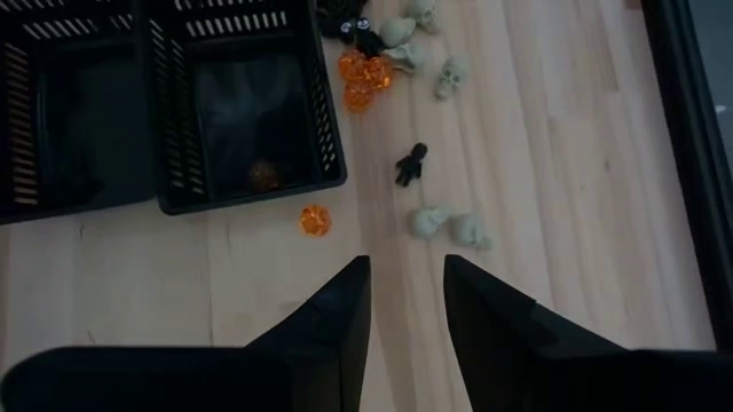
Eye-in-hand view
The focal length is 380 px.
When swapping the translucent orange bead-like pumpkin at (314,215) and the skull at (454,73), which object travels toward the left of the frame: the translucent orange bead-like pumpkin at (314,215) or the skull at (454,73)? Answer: The skull
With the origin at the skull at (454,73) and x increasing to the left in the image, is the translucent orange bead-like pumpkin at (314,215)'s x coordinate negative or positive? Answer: Positive
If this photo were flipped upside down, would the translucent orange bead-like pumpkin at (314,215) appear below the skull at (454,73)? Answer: No
